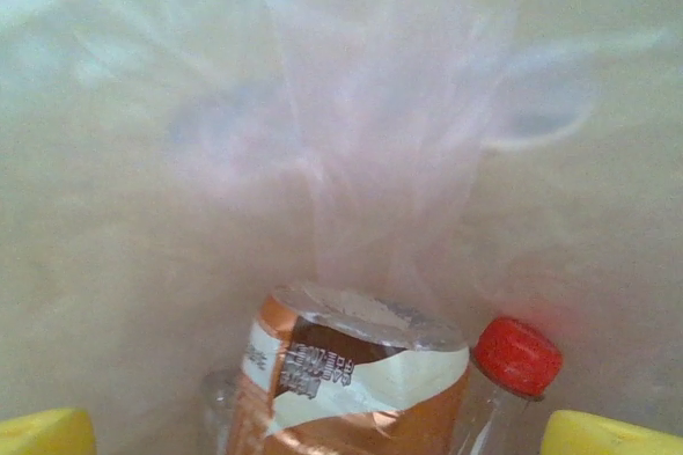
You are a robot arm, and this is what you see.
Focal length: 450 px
If someone who confuses left with right were asked to point at the object on the right here, which would they point at, the orange-labelled bottle at (347, 438) or the red-capped bottle at (518, 359)? The orange-labelled bottle.
If I crop a thin strip at a time from the left side, which of the orange-labelled bottle at (347, 438) or the red-capped bottle at (518, 359) stays in the picture longer? The red-capped bottle.
